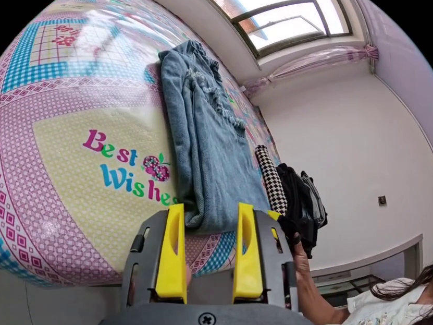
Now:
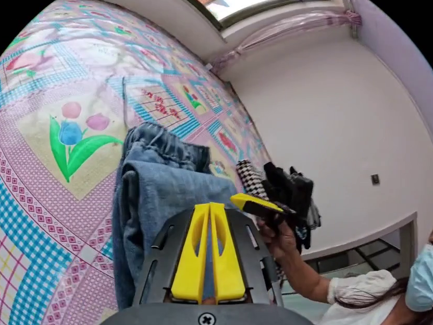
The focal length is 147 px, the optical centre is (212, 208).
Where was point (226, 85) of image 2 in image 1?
[255, 108]
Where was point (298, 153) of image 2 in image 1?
[312, 173]
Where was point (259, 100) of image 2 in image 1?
[282, 124]
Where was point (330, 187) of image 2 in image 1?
[339, 206]
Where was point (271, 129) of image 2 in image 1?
[289, 150]
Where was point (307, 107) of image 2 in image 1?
[324, 134]
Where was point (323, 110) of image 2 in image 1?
[337, 137]
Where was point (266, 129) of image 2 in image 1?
[284, 149]
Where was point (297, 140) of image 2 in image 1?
[311, 161]
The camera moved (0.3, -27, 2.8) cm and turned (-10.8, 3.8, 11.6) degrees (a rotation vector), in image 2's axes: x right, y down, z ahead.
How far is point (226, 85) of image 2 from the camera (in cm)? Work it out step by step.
Match in image 1: (255, 108)
Lens distortion: too large to triangulate
Depth by eye: about 144.6 cm
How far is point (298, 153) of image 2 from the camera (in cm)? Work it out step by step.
Match in image 1: (312, 173)
Lens distortion: too large to triangulate
Depth by eye: about 124.9 cm
